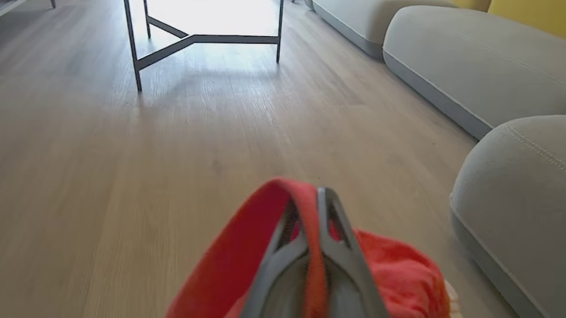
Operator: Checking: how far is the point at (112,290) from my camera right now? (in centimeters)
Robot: 67.9
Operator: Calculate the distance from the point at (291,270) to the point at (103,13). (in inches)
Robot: 98.1
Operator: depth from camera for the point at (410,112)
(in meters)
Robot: 1.388
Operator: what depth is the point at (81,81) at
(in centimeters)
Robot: 139.1
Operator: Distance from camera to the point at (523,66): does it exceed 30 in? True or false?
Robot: true
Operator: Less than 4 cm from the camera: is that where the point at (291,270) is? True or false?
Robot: false
